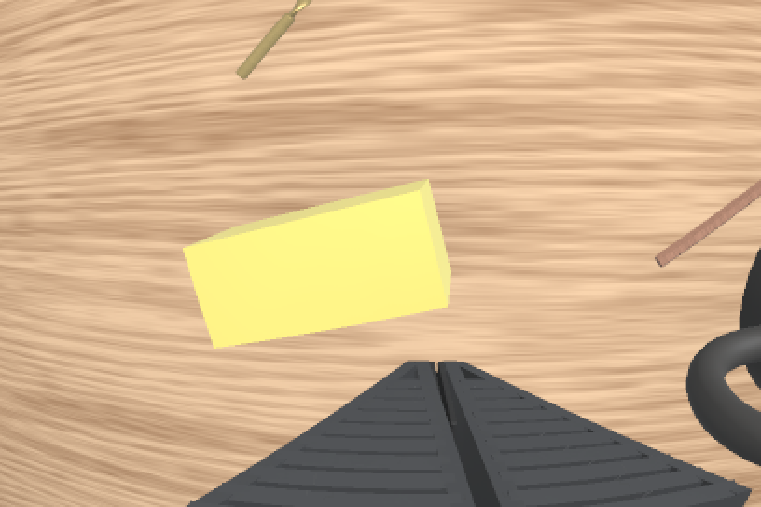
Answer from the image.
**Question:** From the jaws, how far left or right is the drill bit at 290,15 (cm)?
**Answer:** left by 4 cm

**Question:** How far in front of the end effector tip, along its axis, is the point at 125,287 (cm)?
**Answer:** 6 cm

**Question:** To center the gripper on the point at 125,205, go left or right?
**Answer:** left

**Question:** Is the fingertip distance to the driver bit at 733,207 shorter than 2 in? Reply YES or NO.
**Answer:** NO

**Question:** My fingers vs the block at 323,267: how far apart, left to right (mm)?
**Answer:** left by 25 mm

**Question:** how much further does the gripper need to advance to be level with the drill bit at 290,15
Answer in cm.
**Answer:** 5 cm

